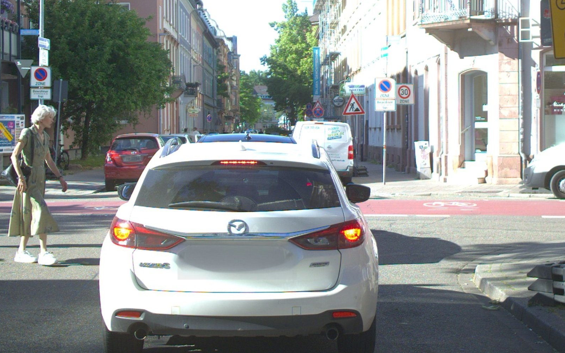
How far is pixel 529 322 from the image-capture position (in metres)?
9.86

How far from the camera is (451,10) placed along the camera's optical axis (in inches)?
1246

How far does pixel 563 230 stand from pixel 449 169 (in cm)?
1713

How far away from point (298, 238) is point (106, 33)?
3980 centimetres

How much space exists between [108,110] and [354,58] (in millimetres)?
27813

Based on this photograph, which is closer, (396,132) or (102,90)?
(102,90)

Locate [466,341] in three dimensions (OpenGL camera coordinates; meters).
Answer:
(1.38, -1.23, -9.09)

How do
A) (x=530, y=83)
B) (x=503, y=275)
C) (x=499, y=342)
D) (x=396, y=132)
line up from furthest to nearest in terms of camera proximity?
1. (x=396, y=132)
2. (x=530, y=83)
3. (x=503, y=275)
4. (x=499, y=342)

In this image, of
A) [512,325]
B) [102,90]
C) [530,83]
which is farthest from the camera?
[102,90]

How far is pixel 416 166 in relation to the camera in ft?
137

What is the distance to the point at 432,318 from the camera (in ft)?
33.0

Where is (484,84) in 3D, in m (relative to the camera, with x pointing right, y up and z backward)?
(5.45, 2.49, -32.61)

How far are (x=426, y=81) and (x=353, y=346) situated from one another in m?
33.4

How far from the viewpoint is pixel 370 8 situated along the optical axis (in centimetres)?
6530

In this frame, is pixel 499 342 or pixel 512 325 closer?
pixel 499 342

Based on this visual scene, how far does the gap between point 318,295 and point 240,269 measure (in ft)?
1.64

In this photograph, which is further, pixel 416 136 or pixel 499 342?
pixel 416 136

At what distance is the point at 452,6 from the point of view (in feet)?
107

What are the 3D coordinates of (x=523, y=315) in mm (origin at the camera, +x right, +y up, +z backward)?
(2020, -1157, -10116)

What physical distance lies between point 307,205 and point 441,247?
8.54 m

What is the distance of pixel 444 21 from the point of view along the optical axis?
31.6 meters

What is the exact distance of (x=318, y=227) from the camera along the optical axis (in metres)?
7.29

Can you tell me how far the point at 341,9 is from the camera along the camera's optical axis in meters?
75.7
